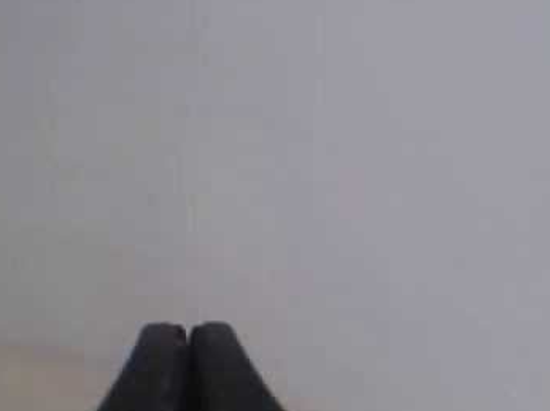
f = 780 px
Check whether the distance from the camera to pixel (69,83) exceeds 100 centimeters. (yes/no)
no
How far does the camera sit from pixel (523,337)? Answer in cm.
68.9 centimeters from the camera.
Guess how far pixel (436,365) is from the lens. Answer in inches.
It's about 28.2 inches away.
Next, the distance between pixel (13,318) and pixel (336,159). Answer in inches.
Around 15.5 inches, point to point.
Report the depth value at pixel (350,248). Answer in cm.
69.3 centimeters, roughly.
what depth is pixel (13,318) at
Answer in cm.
I'd estimate 81.6 centimeters.
